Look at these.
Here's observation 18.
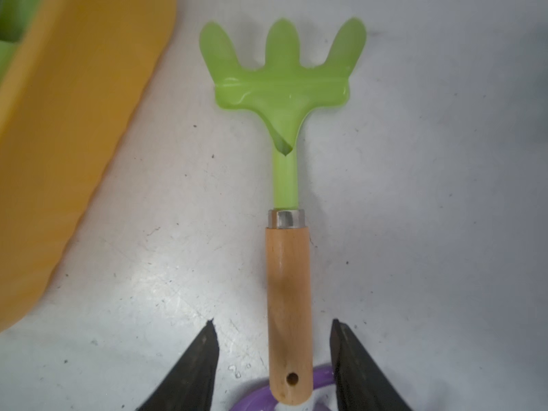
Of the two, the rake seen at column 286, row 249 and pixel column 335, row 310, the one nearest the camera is the rake seen at column 286, row 249.
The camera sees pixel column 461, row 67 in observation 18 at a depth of 13.3 centimeters.
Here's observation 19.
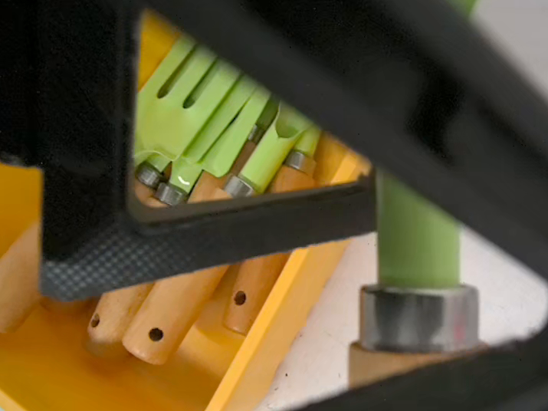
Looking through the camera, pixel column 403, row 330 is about 7.0 centimeters away.
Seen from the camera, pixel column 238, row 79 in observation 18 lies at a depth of 12.5 centimeters.
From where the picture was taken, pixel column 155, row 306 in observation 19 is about 26.3 centimeters away.
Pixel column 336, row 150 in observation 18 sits 13.3 centimeters from the camera.
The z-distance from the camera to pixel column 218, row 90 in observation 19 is 27.7 centimeters.
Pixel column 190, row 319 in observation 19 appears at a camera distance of 26.6 centimeters.
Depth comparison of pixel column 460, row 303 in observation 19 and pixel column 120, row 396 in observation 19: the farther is pixel column 120, row 396 in observation 19.
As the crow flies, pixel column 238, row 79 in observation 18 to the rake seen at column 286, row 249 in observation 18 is 8.8 centimeters.
